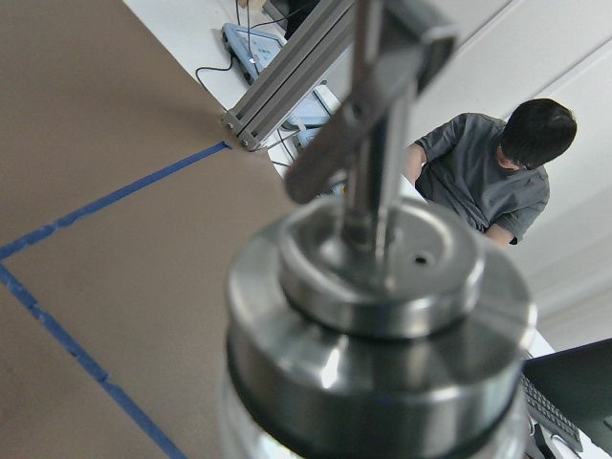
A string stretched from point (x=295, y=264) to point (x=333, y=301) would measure 0.7 in.
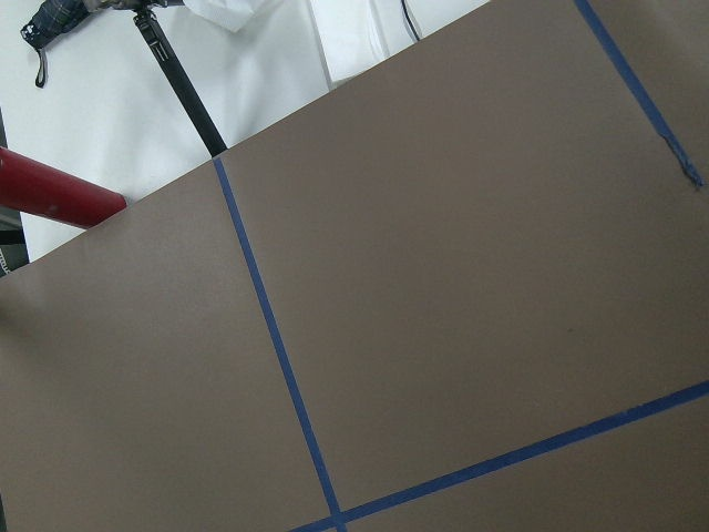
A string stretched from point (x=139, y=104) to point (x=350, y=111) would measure 15.4 in.
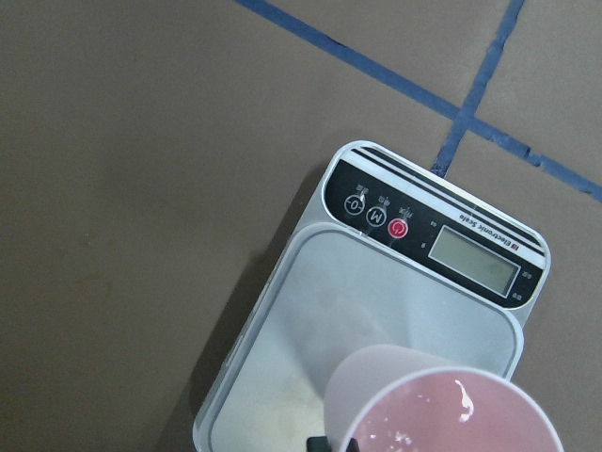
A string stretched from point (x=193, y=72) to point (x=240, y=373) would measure 7.1 in.
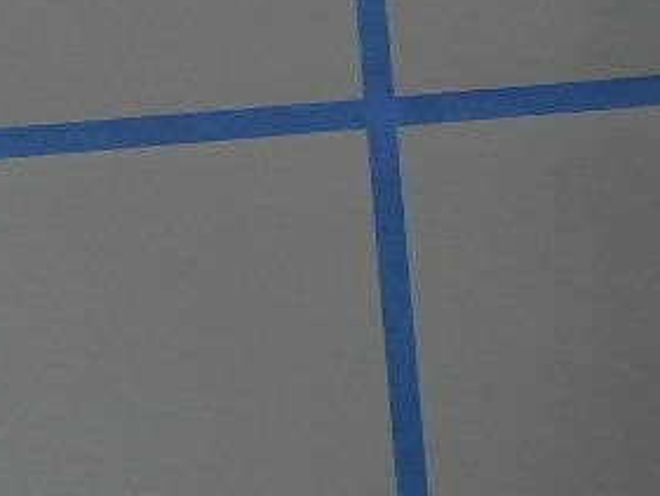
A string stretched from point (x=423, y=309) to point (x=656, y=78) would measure 4.3 in.
